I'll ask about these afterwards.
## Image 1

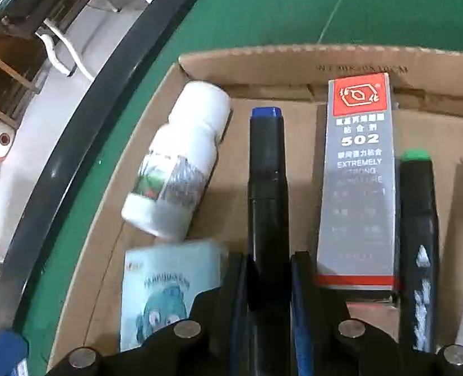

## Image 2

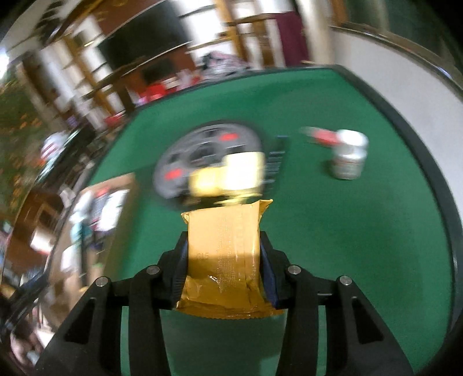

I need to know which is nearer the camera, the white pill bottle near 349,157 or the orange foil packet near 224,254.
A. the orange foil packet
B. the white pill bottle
A
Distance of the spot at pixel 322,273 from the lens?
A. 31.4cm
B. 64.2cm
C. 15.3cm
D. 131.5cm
C
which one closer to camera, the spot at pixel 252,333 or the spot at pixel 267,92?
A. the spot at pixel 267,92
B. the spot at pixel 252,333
B
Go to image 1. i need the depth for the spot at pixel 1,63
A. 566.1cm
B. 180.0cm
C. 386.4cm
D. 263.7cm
B
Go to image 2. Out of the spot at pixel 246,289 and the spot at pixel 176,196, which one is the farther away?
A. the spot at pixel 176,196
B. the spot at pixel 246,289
A
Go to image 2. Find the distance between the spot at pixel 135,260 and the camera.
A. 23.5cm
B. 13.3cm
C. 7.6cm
A
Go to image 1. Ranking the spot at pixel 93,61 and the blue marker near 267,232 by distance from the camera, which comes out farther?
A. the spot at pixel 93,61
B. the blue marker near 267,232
A
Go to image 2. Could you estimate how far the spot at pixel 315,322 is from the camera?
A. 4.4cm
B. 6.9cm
A
